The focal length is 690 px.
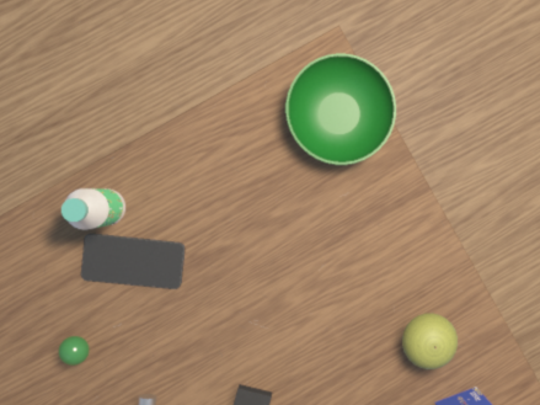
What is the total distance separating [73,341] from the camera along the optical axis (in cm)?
104.6

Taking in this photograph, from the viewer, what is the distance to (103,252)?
1069mm

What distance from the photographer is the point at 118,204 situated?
1.036m

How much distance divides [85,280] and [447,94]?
1.231 m

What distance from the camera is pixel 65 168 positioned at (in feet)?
6.492

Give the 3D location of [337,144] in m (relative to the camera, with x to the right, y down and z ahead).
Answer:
(0.103, -0.088, 1.049)

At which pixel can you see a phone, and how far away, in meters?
[133, 261], 1.067 meters

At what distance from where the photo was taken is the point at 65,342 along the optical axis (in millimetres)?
1046

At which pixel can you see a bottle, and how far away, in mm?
(94, 208), 948 mm

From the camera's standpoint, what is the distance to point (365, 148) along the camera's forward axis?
102.8 centimetres

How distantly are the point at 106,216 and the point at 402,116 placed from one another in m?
1.159

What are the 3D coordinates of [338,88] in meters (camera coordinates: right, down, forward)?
(0.105, -0.174, 1.052)

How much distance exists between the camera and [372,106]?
104.4cm

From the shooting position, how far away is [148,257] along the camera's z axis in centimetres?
106.6
